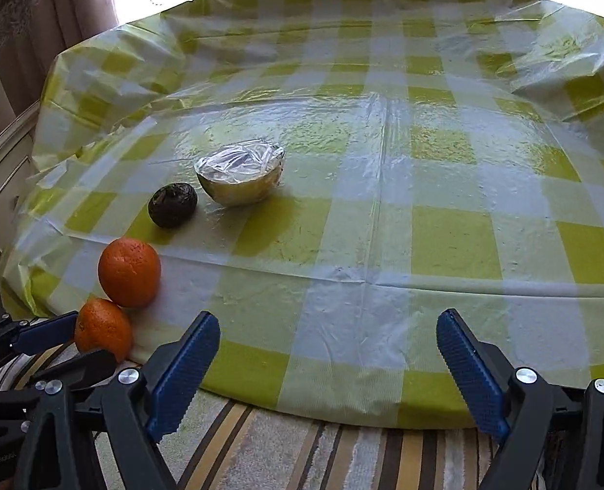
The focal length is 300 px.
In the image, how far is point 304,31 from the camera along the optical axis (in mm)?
445

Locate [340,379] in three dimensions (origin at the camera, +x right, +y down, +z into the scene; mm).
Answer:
(17, 64, 131)

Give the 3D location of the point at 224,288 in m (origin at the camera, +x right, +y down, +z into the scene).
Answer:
(-0.047, 0.026, 0.176)

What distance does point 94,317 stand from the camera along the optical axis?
0.14m

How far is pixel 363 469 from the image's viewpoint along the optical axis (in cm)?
10.2

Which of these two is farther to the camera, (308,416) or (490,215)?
(490,215)

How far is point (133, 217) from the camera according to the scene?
0.24 m

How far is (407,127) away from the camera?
25.5cm

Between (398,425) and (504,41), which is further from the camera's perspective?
(504,41)

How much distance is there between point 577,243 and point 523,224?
4.8 cm

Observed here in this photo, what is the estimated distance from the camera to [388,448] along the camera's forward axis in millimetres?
111

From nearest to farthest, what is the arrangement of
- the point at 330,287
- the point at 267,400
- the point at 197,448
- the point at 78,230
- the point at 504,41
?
the point at 197,448
the point at 267,400
the point at 330,287
the point at 78,230
the point at 504,41

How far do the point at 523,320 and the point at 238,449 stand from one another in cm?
15.8

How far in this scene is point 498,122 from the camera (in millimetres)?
247

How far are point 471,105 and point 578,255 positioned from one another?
0.715 feet

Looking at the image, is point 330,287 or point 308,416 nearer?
point 308,416

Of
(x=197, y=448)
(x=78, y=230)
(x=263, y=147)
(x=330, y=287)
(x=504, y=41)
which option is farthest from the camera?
(x=504, y=41)

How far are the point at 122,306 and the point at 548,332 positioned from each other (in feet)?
0.82

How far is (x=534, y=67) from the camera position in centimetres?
26.1

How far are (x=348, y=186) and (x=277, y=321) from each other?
0.11 metres

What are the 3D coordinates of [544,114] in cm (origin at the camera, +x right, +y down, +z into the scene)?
(29.3, -15.9, 24.9)

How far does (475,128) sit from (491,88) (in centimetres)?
14.0

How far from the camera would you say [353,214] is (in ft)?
0.64
